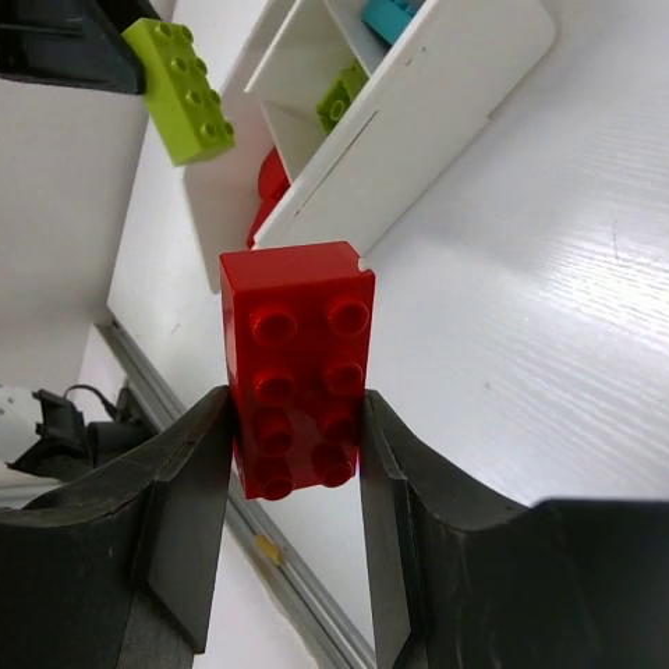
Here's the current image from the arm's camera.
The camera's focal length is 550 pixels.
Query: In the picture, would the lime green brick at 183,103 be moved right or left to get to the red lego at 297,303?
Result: Right.
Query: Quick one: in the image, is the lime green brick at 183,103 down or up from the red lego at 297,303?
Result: Up.
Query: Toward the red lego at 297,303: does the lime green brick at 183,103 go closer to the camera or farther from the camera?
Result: Closer.
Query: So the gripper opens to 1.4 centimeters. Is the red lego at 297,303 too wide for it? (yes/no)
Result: Yes.
